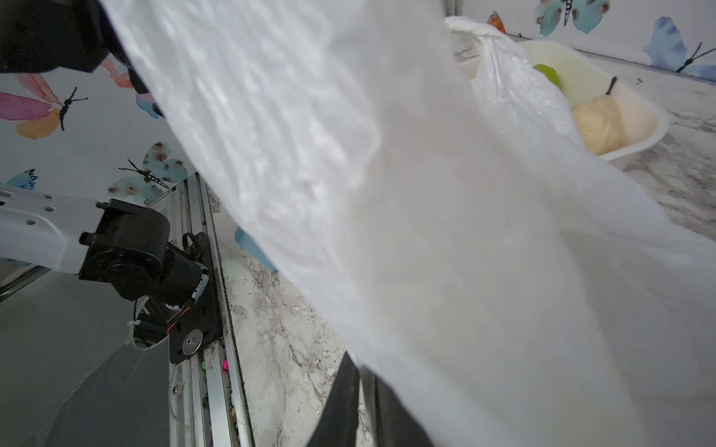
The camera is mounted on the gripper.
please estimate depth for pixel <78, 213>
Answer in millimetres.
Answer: 258mm
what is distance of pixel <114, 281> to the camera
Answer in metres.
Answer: 0.276m
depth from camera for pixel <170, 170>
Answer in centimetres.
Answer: 56.0cm
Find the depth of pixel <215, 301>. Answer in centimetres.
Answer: 36.5cm
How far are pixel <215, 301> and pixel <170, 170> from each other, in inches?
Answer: 14.2in
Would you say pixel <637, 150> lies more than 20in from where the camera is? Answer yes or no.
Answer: no
